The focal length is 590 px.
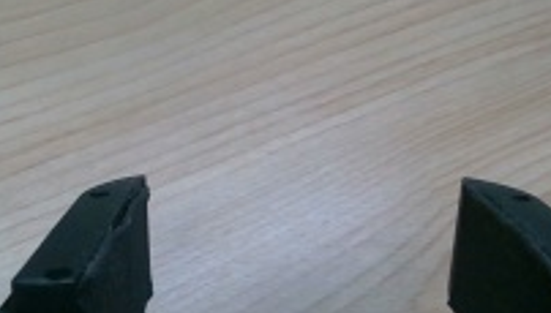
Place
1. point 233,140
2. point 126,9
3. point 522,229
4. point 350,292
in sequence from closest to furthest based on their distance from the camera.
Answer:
1. point 522,229
2. point 350,292
3. point 233,140
4. point 126,9

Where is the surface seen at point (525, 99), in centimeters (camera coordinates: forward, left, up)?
(16.8, -6.9, 1.6)

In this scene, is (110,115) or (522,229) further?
(110,115)

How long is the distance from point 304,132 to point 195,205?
3.6 cm

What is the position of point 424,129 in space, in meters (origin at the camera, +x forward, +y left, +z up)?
(0.158, -0.039, 0.007)

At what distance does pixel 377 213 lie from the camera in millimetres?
141

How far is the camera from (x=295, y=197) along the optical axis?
0.142 meters

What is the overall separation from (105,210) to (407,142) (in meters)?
0.091

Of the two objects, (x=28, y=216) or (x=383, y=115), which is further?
(x=383, y=115)

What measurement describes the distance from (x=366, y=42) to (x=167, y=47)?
2.28 inches

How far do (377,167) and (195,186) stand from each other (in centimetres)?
4.6

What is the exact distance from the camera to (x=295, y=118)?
157 millimetres

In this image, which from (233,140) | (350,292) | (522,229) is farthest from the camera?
(233,140)

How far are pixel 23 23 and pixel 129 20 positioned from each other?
0.031 m

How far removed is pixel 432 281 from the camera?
131 mm

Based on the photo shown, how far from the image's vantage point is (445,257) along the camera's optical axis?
13.6 centimetres

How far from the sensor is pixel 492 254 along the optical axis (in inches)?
3.53

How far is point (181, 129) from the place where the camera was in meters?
0.152

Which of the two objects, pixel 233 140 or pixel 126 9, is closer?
pixel 233 140

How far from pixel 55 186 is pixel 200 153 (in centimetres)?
3.6

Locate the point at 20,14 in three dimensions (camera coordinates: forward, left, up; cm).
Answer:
(17.4, 7.6, 4.2)

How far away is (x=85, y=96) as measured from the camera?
0.512 ft

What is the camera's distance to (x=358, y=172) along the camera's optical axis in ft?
0.486
